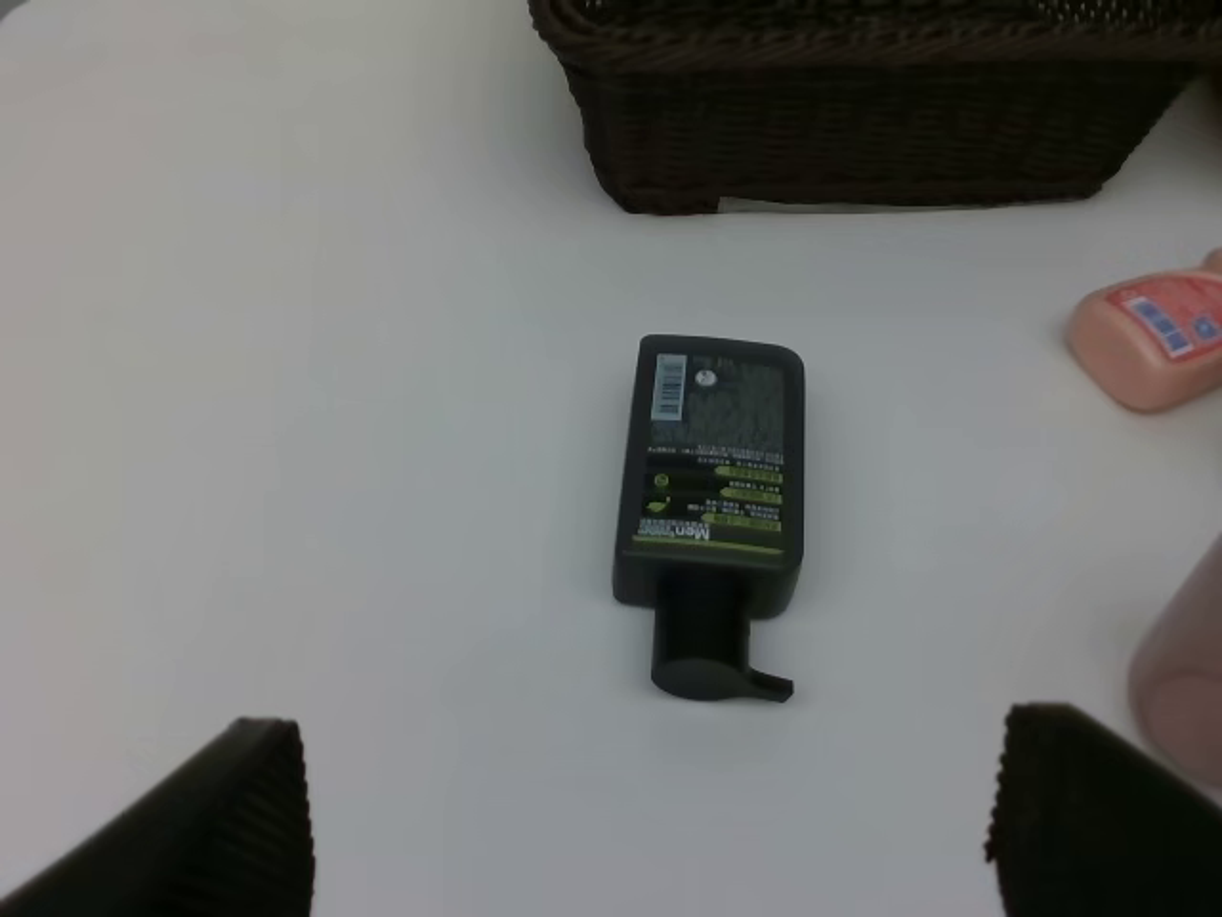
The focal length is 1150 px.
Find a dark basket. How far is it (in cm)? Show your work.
Position in the image: (860, 115)
Endpoints: (579, 107), (1167, 107)
Span in pixels = 1167 - 579 = 588 px
True span ≈ 24.4 cm
Distance from the camera = focal length · true span / span in pixels = 1150 · 24.4 / 588 = 47.7 cm
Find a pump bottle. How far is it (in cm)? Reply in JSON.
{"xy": [711, 480], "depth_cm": 40.3}
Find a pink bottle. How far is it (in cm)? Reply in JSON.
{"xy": [1156, 342], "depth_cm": 44.5}
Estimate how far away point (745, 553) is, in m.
0.386
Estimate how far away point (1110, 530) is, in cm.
43.8
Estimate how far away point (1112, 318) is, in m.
0.457
